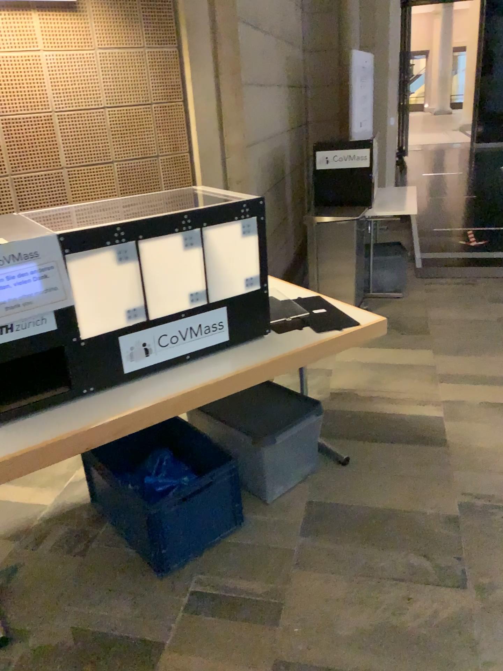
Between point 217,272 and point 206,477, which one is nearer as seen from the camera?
point 217,272

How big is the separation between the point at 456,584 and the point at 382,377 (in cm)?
150

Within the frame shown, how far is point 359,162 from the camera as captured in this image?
4.33 m

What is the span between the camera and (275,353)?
1964 millimetres

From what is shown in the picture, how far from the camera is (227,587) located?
6.36 ft

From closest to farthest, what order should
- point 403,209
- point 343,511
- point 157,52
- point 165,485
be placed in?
point 165,485, point 343,511, point 157,52, point 403,209

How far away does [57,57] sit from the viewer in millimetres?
2504

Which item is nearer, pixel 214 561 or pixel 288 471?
pixel 214 561

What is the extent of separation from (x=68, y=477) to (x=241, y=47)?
10.4ft

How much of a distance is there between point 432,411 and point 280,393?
898 mm

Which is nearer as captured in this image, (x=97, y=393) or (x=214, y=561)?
(x=97, y=393)

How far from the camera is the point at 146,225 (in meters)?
1.70

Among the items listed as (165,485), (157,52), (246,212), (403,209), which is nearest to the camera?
(246,212)

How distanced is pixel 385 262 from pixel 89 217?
10.9 feet

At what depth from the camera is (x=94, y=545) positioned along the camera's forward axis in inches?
86.2

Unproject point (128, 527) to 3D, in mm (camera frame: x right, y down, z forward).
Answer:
(-468, 762, 2143)

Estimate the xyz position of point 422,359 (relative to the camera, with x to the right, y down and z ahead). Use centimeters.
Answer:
(106, 19, 346)

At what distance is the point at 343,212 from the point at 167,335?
2855 mm

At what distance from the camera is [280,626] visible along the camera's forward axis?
1.79 metres

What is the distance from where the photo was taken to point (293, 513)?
226cm

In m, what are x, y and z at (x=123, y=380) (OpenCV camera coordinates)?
(-0.41, 0.17, 1.81)

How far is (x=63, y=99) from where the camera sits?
257cm

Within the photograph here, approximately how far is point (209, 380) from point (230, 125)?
1791mm
